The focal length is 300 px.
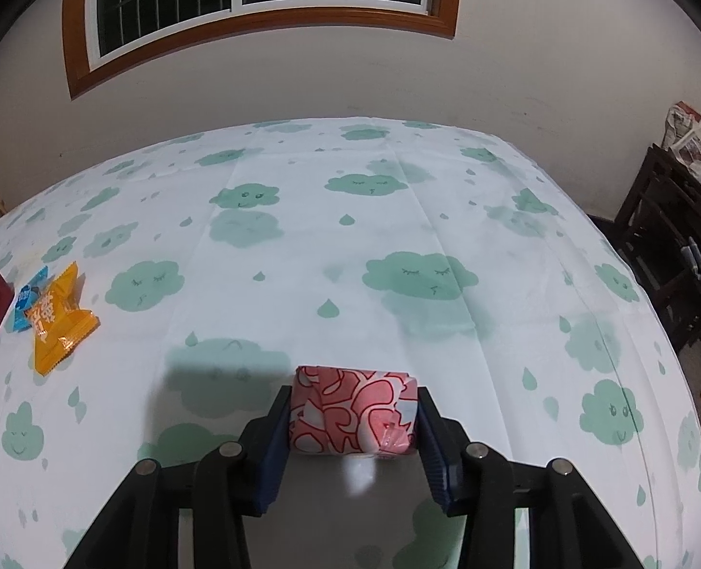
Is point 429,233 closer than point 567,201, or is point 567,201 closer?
point 429,233

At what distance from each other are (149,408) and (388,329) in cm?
13.3

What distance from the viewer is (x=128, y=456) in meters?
0.095

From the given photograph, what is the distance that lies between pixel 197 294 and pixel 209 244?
49 millimetres

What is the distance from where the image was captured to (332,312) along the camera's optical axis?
160 mm

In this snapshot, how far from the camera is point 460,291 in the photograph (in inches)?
6.82

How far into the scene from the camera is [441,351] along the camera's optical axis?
5.69 inches

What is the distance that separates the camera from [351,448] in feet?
0.296

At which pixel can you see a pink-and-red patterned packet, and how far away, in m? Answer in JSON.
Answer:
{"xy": [351, 410], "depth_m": 0.096}

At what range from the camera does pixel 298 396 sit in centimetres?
10.1

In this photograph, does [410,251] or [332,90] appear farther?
[332,90]

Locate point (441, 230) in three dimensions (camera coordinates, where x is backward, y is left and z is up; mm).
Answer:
(-216, -69, 42)

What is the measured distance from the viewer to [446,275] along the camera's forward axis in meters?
0.183

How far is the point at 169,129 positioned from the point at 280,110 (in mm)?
454

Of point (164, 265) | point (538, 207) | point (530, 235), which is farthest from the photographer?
point (538, 207)

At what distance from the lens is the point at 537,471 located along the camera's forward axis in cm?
6.2

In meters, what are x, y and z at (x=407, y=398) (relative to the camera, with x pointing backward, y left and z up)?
(-0.099, -0.021, -0.040)

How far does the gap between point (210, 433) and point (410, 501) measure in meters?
0.092
